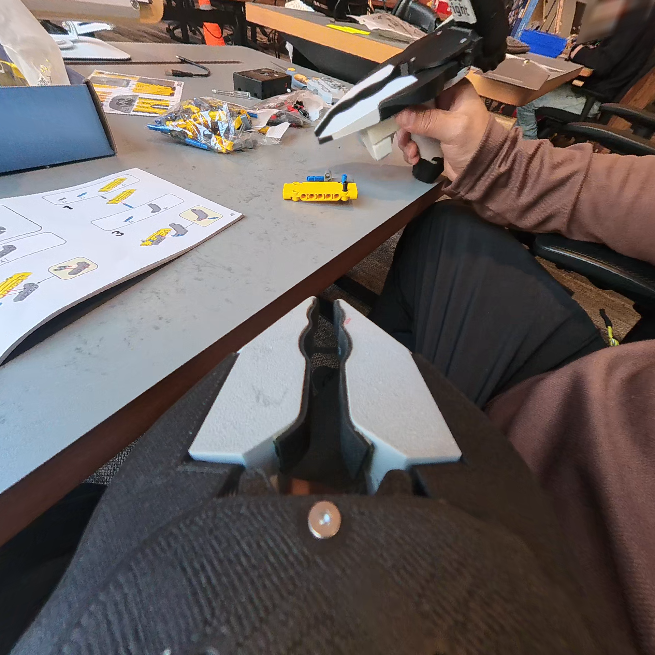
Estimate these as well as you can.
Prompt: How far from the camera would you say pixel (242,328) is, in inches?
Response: Approximately 6.7 inches.

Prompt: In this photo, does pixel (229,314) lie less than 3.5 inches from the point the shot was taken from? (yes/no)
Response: No

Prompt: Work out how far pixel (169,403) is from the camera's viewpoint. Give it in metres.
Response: 0.149 metres.

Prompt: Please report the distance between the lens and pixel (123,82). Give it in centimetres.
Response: The camera is 42.1 centimetres from pixel (123,82).

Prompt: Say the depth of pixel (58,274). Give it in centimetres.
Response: 16.0 centimetres.

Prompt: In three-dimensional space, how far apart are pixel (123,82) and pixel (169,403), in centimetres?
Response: Just about 54.7 centimetres.

